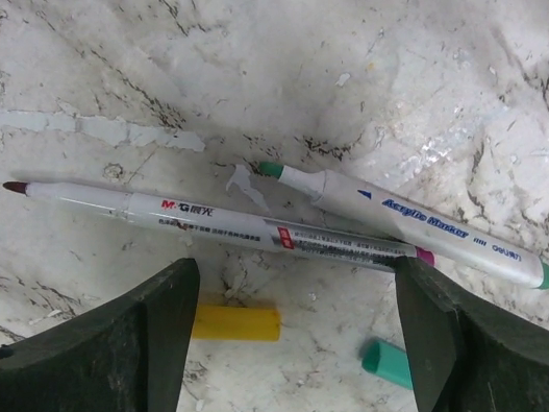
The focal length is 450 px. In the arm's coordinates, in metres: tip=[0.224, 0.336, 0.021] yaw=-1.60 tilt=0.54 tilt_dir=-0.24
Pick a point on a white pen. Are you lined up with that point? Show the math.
White pen: at (236, 227)
Going straight down, the gripper lands at: (296, 256)
Offset right in the picture: about -0.019 m
Offset up in the picture: about 0.013 m
Picture right, in the arm's axes = (cos(yaw), sin(yaw)) = (cos(-1.60), sin(-1.60)) = (-0.029, -1.000)
Picture up, in the arm's axes = (-sin(yaw), cos(yaw)) = (1.000, -0.029)
Move = offset right * picture right + offset up * picture up = -0.019 * (-0.029, -1.000) + 0.013 * (1.000, -0.029) = (0.014, 0.019) m
Target = tip + move = (0.224, 0.336) + (0.014, 0.019) = (0.238, 0.355) m
Distance to move = sqrt(0.014^2 + 0.019^2) = 0.024 m
Lined up (within 0.02 m)? 0.024 >= 0.02, so no
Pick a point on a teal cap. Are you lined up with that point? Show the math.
Teal cap: at (384, 360)
Going straight down, the gripper lands at: (296, 256)
Offset right in the picture: about 0.031 m
Offset up in the picture: about -0.042 m
Picture right, in the arm's axes = (cos(yaw), sin(yaw)) = (cos(-1.60), sin(-1.60)) = (-0.029, -1.000)
Picture up, in the arm's axes = (-sin(yaw), cos(yaw)) = (1.000, -0.029)
Move = offset right * picture right + offset up * picture up = 0.031 * (-0.029, -1.000) + (-0.042) * (1.000, -0.029) = (-0.043, -0.030) m
Target = tip + move = (0.224, 0.336) + (-0.043, -0.030) = (0.181, 0.306) m
Distance to move = sqrt((-0.043)^2 + (-0.030)^2) = 0.052 m
Lined up (within 0.02 m)? 0.052 >= 0.02, so no
